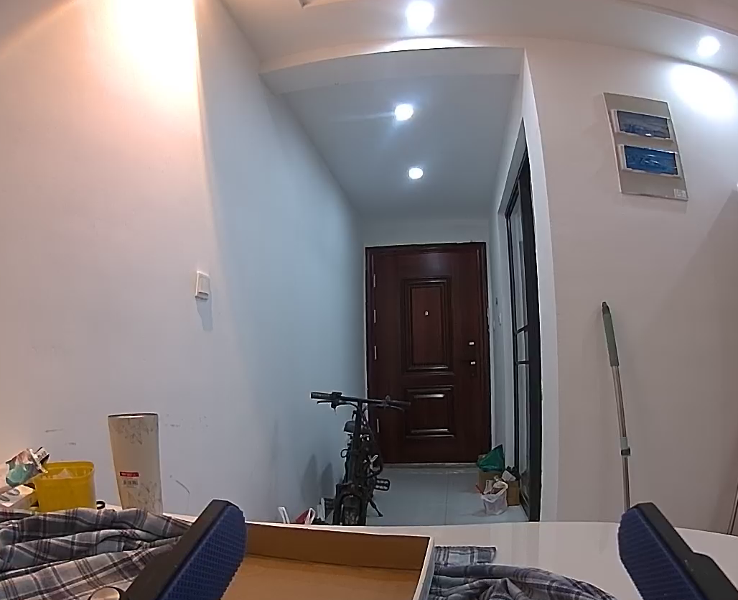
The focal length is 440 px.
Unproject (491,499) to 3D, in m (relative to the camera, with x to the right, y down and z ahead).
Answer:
(0.800, 1.317, 2.633)

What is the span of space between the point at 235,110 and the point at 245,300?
33.16 inches

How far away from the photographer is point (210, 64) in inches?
59.25

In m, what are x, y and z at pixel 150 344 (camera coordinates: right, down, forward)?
(-0.669, 0.109, 1.225)

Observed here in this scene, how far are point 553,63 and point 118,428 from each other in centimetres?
206.3

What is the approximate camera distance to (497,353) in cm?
381.1

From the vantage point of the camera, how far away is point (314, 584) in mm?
371

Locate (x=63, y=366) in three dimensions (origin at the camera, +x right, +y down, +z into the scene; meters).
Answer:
(-0.736, 0.117, 0.863)

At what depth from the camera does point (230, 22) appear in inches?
62.98

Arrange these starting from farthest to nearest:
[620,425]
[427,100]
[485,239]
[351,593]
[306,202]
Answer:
[485,239]
[306,202]
[427,100]
[620,425]
[351,593]

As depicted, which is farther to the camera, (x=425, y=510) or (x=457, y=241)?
(x=457, y=241)

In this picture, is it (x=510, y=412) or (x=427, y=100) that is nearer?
(x=427, y=100)

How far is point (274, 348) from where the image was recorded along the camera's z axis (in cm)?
218.8

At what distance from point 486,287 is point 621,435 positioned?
3.003 metres

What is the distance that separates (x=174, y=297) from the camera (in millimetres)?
1364

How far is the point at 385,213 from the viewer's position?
14.116 feet

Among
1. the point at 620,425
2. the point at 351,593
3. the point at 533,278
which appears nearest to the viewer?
the point at 351,593

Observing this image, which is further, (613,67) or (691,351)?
(613,67)

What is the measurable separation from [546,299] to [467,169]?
6.268 ft

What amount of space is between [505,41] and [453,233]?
272.8 centimetres

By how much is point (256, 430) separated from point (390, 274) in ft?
9.211

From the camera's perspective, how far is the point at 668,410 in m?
1.349

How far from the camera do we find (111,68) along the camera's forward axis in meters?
0.967
